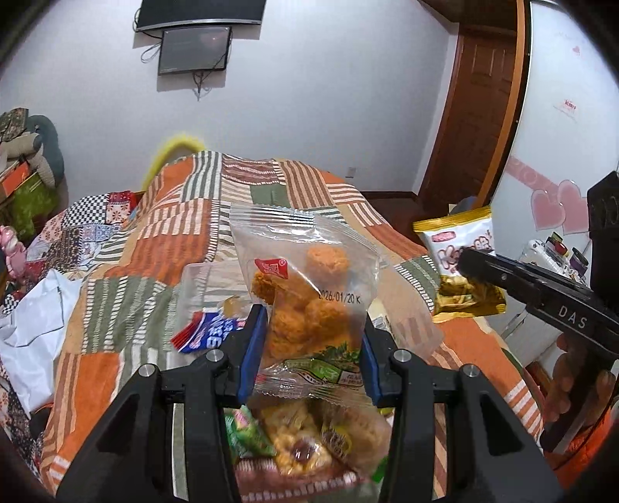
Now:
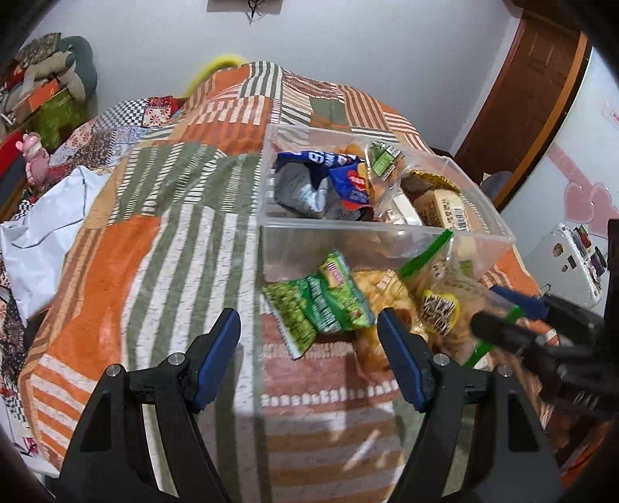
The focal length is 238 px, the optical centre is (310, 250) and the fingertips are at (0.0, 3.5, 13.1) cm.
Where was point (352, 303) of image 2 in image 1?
[258, 438]
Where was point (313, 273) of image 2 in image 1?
[228, 416]
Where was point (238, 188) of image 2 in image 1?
[174, 325]
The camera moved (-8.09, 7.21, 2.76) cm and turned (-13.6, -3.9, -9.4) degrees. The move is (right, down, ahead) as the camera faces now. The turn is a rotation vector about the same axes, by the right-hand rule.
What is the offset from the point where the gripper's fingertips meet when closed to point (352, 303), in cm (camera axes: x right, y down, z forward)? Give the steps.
Match in image 1: (258, 438)
Lens distortion: too large to triangulate
Estimated depth ≈ 14.9 cm
Right of the camera = (x - centre x) · depth / focal length = (352 - 310) · 14.9 / 238 = 2.6 cm
Down from the camera = (y - centre y) · depth / focal length = (303 - 250) · 14.9 / 238 = 3.3 cm
From the fingertips = (right, down, depth) - fingertips = (2.6, 3.3, 14.9) - (0.0, 3.5, 13.1) = (2.6, -0.2, 1.8) cm
Between the fingers? no
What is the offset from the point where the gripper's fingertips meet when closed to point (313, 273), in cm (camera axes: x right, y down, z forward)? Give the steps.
Match in image 1: (228, 416)
Lens distortion: too large to triangulate
Estimated depth ≈ 18.8 cm
Right of the camera = (x - centre x) · depth / focal length = (313 - 310) · 18.8 / 238 = 0.2 cm
Down from the camera = (y - centre y) · depth / focal length = (273 - 250) · 18.8 / 238 = 1.8 cm
From the fingertips = (right, down, depth) - fingertips = (0.2, 1.8, 18.8) - (0.0, 3.5, 13.1) = (0.2, -1.7, 5.7) cm
Between the fingers? no
